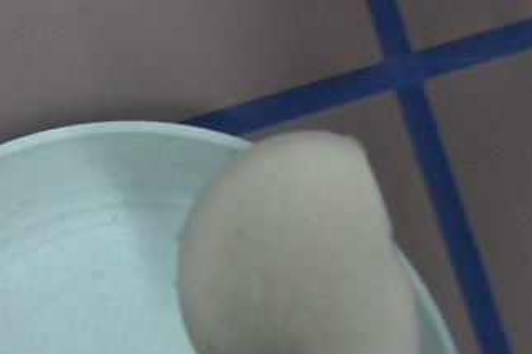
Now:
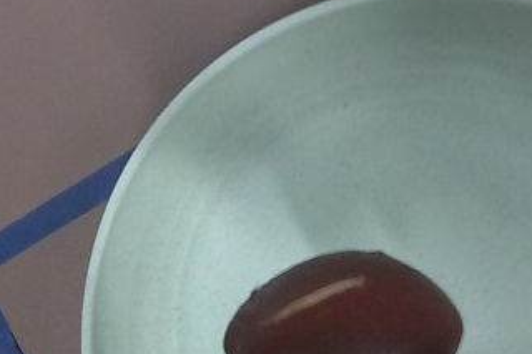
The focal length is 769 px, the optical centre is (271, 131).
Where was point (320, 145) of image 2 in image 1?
[78, 251]
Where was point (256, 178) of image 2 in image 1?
[7, 269]
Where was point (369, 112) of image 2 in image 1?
[135, 231]
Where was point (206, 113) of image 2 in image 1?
out of view
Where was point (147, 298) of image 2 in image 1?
out of view
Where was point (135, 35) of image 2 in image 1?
out of view
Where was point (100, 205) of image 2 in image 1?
out of view
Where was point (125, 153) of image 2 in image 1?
out of view
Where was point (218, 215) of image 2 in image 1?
out of view
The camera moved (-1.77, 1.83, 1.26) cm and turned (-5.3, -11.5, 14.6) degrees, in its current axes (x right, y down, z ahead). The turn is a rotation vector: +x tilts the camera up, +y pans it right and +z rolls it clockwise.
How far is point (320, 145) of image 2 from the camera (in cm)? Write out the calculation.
Same point in image 1: (78, 251)
Lens distortion: small
With the camera's turn undone = (78, 251) rotated by (5.3, 11.5, -14.6) degrees = (262, 201)
Shift in x = 262 - 320 = -58 px
Pixels from centre = 262 - 271 = -9 px
Depth = (focal length * move right - pixels from centre * move ahead) / shift = (769 * (-1.77) - (-9) * 1.26) / (-58) = (-1361.13 - (-11.34)) / (-58) = -1349.79 / (-58) = 23.3 cm
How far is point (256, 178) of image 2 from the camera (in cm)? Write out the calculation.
Same point in image 1: (7, 269)
Lens distortion: small
With the camera's turn undone = (7, 269) rotated by (5.3, 11.5, -14.6) degrees = (203, 232)
Shift in y = 232 - 178 = 54 px
Pixels from centre = 232 - 131 = 101 px
Depth = (focal length * move down - pixels from centre * move ahead) / shift = (769 * 1.83 - 101 * 1.26) / 54 = (1407.27 - 127.26) / 54 = 1280.01 / 54 = 23.7 cm
